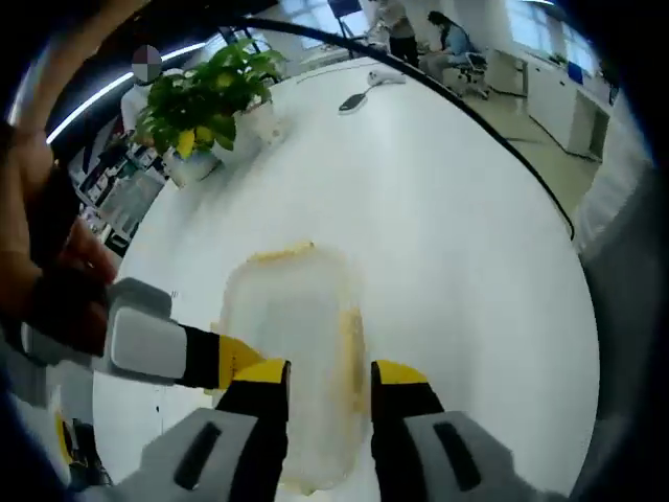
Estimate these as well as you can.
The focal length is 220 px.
please estimate depth for the spot at pixel (175, 190)
Report lengths in inches. Roughly is fine.
=> Roughly 26 in.
Is the spot at pixel (379, 157) located more distant from the camera compared to the spot at pixel (368, 273)? Yes or no?
=> Yes.
How far does the spot at pixel (473, 137) lie from the point of view of this shot? Report lengths in inches. Roughly is fine.
=> About 11 in.
Verify: the spot at pixel (392, 254) has smaller depth from the camera than the spot at pixel (224, 219). Yes or no?
=> Yes.
